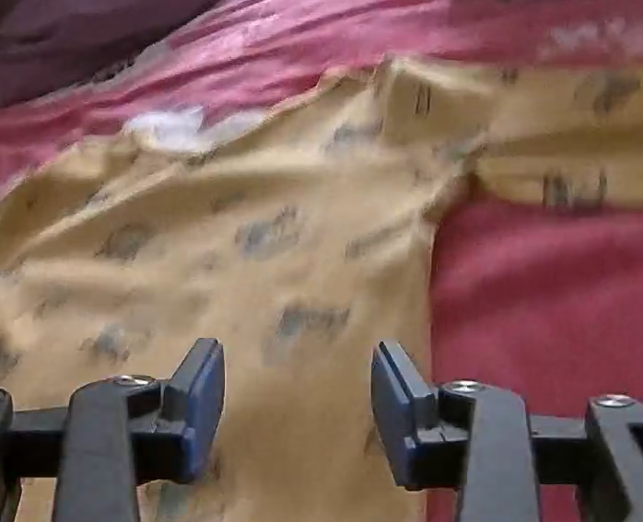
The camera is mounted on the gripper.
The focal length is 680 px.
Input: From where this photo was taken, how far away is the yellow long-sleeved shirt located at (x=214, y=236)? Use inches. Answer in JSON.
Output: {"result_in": 13}
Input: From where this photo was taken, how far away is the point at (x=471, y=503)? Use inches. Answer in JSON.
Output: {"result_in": 3}
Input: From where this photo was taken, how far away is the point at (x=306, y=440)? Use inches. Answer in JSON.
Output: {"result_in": 8}
